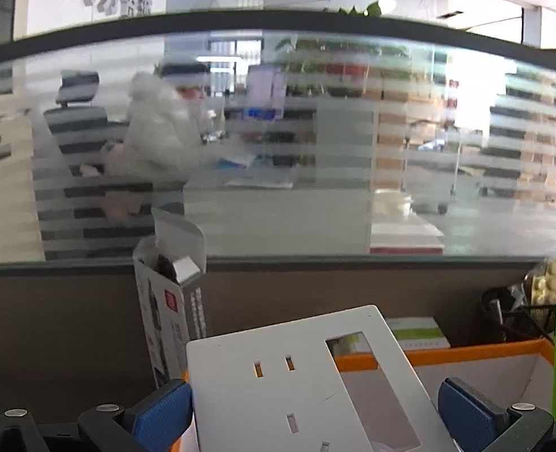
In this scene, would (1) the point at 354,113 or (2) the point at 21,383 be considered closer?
(1) the point at 354,113

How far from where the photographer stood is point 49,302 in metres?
0.37

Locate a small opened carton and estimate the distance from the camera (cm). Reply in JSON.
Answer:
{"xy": [172, 298], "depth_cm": 30.8}

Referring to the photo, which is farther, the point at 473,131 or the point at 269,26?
the point at 473,131

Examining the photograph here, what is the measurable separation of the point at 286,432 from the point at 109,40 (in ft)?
1.07

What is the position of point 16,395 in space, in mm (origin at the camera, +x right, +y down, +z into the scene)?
(-286, 168, 364)

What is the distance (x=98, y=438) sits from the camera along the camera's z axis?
3.03 inches

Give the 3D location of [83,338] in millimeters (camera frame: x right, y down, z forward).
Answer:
(-198, 107, 384)

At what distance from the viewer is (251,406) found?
13.3 cm

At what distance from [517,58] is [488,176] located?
0.390ft

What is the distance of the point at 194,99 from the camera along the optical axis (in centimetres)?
33.5

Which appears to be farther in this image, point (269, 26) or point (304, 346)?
point (269, 26)

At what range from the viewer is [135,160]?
1.141 feet

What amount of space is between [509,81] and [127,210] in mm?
363

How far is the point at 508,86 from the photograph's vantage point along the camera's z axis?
0.33 metres

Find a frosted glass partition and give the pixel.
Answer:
(317, 145)

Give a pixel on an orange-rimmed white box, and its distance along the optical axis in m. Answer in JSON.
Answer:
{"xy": [487, 361], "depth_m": 0.284}

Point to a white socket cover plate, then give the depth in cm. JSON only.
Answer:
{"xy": [311, 389], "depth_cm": 13.7}

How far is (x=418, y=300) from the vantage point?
0.39m

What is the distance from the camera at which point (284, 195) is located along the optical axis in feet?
1.19

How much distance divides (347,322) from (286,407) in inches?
1.80
